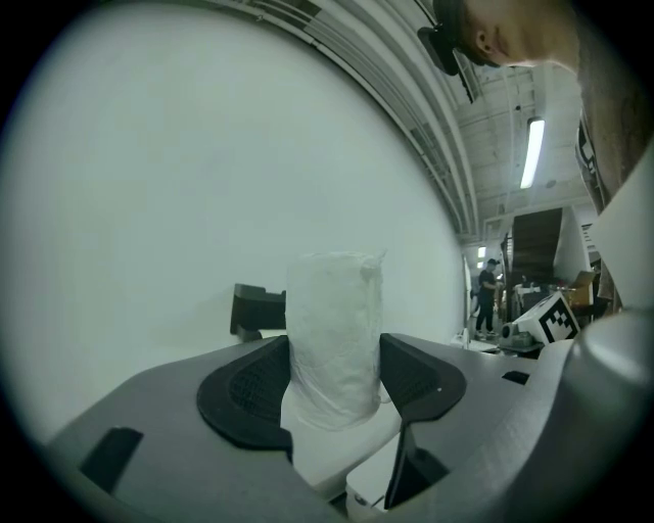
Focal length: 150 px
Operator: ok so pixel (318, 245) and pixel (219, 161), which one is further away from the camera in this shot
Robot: pixel (318, 245)
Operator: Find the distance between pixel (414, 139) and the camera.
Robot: 106.3cm
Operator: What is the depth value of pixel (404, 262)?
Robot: 74.9cm
